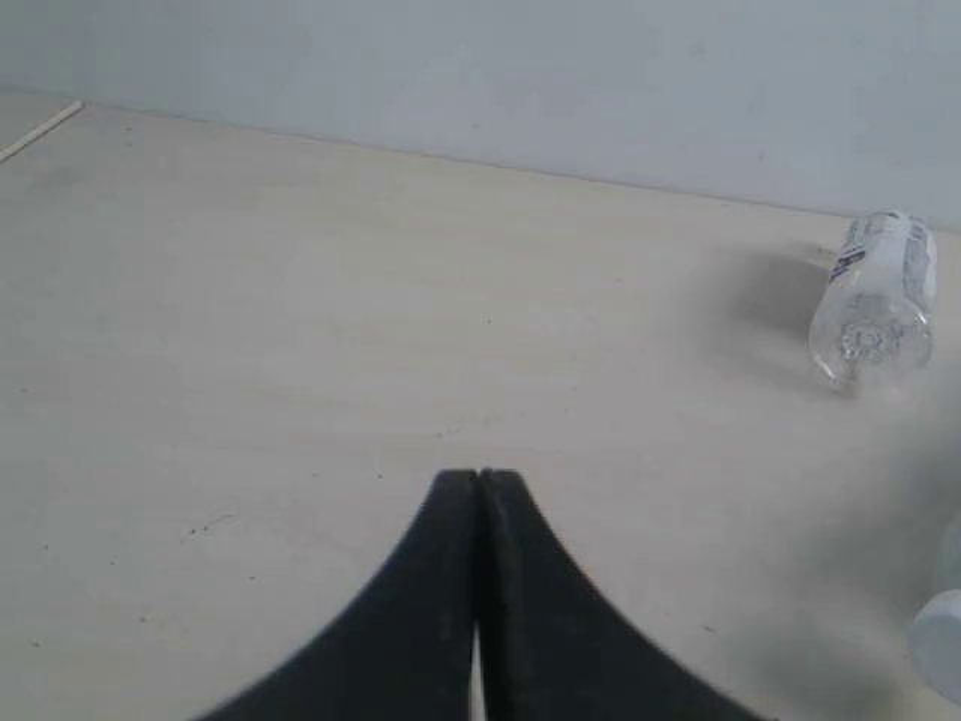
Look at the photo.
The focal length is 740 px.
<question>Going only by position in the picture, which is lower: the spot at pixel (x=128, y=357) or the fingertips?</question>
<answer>The fingertips</answer>
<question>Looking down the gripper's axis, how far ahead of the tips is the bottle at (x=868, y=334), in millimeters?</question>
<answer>About 310 mm</answer>
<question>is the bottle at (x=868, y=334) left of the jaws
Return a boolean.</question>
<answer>False</answer>
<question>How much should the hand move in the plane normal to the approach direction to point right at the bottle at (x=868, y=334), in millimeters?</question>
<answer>229 mm to the right, 87 mm down</answer>
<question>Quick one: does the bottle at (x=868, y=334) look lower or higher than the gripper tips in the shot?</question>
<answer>Higher</answer>
